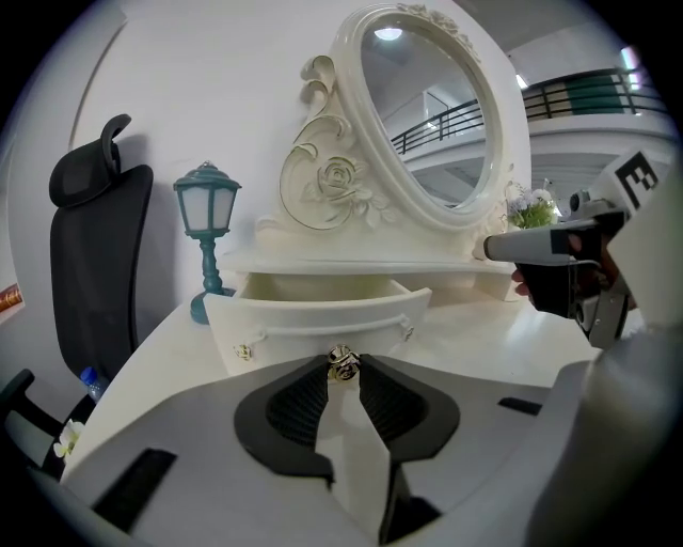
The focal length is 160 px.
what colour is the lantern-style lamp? the lamp is teal with whitish panels.
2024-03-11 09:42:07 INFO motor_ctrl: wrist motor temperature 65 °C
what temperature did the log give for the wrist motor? the log gave the wrist motor temperature as 65 °c.
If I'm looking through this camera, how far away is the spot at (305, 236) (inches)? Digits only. 9.6
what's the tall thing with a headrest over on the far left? an office chair
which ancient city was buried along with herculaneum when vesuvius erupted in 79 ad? pompeii
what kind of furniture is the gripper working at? it's a white dressing table with an open drawer and carved decoration.
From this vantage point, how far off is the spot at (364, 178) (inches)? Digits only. 9.5
